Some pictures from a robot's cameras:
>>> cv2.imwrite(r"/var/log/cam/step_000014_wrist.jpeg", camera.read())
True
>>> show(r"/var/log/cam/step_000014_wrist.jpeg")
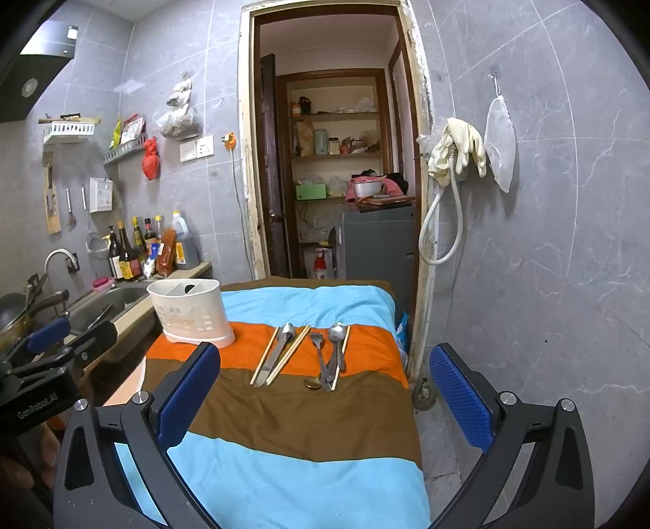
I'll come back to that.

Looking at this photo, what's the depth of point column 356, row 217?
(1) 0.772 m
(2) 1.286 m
(2)
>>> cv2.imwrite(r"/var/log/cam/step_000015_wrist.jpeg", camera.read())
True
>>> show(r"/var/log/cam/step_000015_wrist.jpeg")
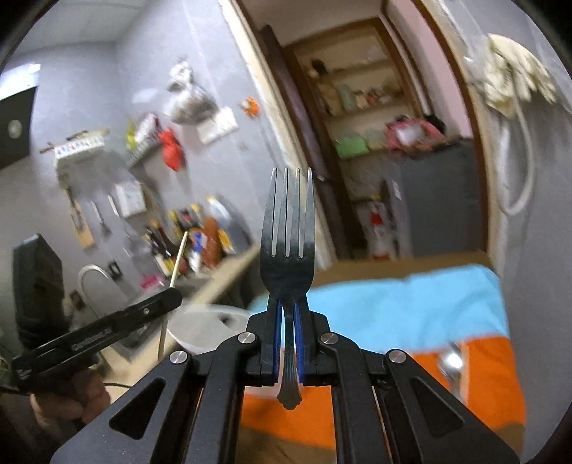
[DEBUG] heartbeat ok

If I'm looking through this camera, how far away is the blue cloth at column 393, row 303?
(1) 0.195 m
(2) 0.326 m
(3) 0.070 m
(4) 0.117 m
(2)
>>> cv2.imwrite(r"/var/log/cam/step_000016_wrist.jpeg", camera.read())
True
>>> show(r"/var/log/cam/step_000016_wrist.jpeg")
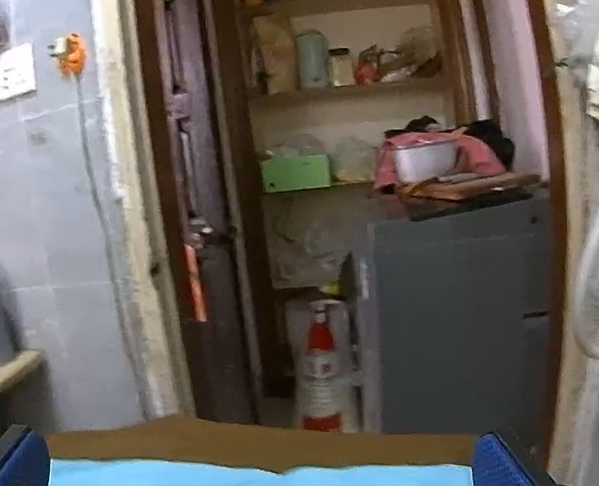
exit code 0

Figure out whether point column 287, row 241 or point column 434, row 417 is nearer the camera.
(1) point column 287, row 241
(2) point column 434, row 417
(2)
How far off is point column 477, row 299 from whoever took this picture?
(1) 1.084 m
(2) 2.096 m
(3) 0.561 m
(1)
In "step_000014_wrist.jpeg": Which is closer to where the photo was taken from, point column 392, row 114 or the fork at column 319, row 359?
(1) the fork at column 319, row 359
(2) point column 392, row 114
(1)
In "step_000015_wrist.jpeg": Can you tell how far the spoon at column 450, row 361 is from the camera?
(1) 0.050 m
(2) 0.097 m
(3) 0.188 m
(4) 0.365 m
(3)
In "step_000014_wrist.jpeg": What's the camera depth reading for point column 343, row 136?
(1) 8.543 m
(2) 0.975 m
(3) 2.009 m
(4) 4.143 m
(3)
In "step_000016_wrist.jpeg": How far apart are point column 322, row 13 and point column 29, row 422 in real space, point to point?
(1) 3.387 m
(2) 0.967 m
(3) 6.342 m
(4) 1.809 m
(4)
